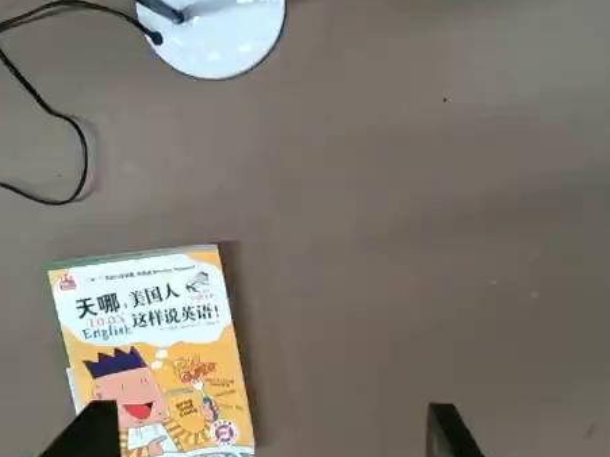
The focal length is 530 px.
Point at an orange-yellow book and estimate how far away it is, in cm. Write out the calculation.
Position in the image: (153, 361)
Edge pixels: (68, 379), (239, 347)
Apparent span = √((239 − 68)² + (379 − 347)²) = 174 px
True span ≈ 18.3 cm
Depth = focal length × true span ÷ apparent span = 530 × 18.3 ÷ 174 = 55.7 cm
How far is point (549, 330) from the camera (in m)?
0.56
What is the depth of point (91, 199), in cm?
54.2
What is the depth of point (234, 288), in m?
0.56
